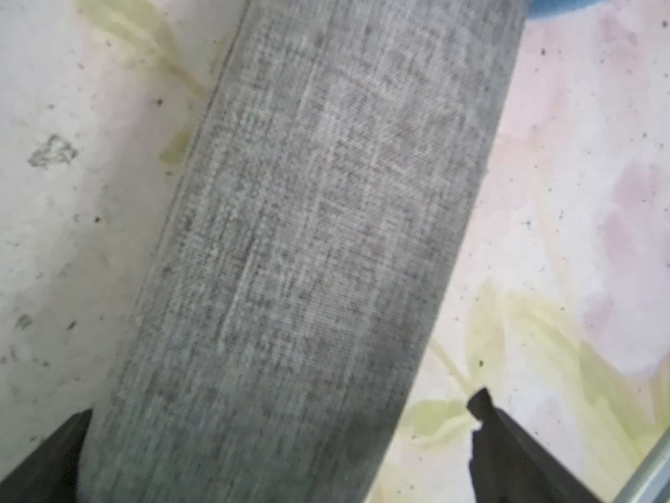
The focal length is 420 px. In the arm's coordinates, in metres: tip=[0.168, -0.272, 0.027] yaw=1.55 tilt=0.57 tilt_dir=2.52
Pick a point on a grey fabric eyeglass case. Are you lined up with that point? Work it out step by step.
Grey fabric eyeglass case: at (239, 438)
Going straight down, the gripper lands at: (288, 438)
Offset right in the picture ≈ -0.015 m
Offset up in the picture ≈ 0.012 m
Picture right, in the arm's axes = (cos(yaw), sin(yaw)) = (cos(1.55), sin(1.55)) = (0.021, 1.000)
Picture up, in the arm's axes = (-sin(yaw), cos(yaw)) = (-1.000, 0.021)
Move = offset right × picture right + offset up × picture up = -0.015 × (0.021, 1.000) + 0.012 × (-1.000, 0.021) = (-0.012, -0.015) m
Target = tip + move = (0.168, -0.272) + (-0.012, -0.015) = (0.156, -0.287) m
Distance to move = √((-0.012)² + (-0.015)²) = 0.019 m
Lined up (within 0.02 m)? 0.019 < 0.02, so yes
